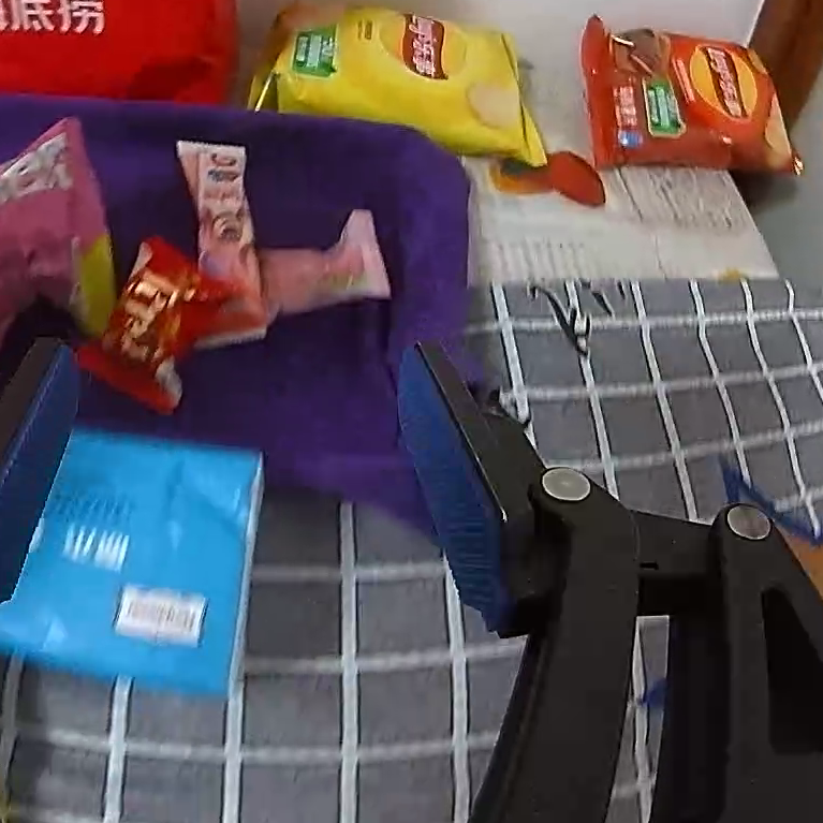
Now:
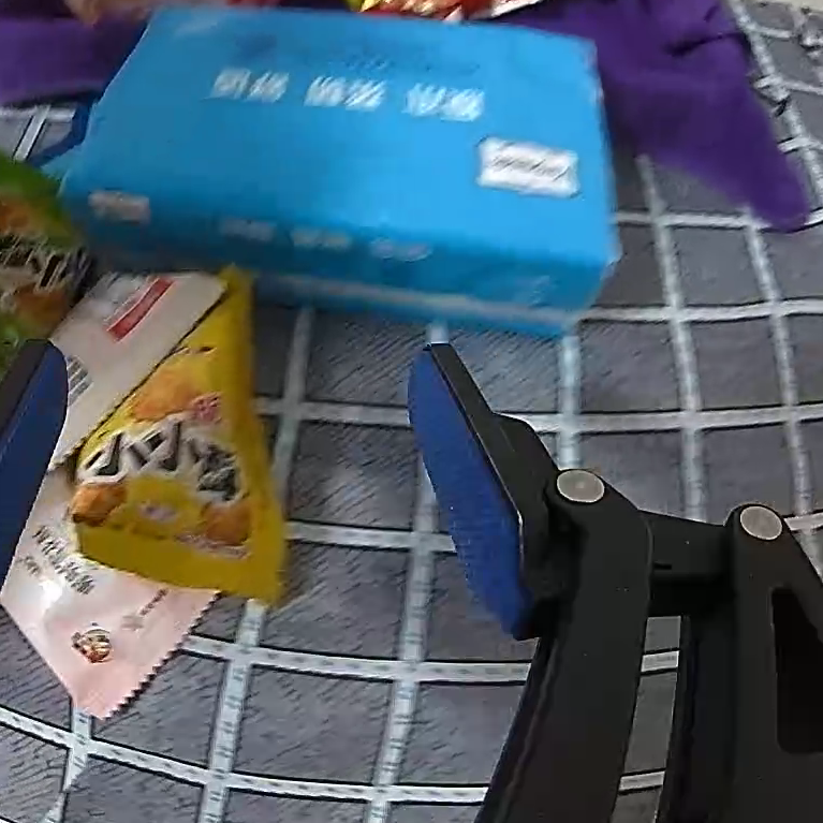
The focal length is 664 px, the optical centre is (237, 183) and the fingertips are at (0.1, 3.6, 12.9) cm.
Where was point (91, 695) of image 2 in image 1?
out of view
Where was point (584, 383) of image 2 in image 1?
[245, 727]
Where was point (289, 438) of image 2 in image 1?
[7, 748]
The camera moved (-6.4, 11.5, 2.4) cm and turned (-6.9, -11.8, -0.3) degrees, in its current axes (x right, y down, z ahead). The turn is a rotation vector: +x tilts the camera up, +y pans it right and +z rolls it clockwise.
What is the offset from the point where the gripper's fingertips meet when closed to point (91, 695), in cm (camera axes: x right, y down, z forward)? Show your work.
Same point in image 1: out of view, so can't triangulate
Depth ≈ 13.0 cm
Right of the camera ≈ -3.8 cm
Down from the camera ≈ 13.2 cm
From the fingertips = (right, down, depth) - fingertips = (-3.8, 13.2, 13.0) - (0.1, 3.6, 12.9) = (-3.9, 9.6, 0.1) cm
Would the fingertips close on that exact spot? no
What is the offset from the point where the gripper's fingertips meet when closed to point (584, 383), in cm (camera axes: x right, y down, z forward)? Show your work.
Same point in image 1: (245, 727)
Lens distortion: too large to triangulate
Depth ≈ 17.8 cm
Right of the camera ≈ 10.7 cm
Down from the camera ≈ 6.2 cm
From the fingertips = (right, down, depth) - fingertips = (10.7, 6.2, 17.8) - (0.1, 3.6, 12.9) = (10.6, 2.6, 4.9) cm
Would the fingertips close on that exact spot? no
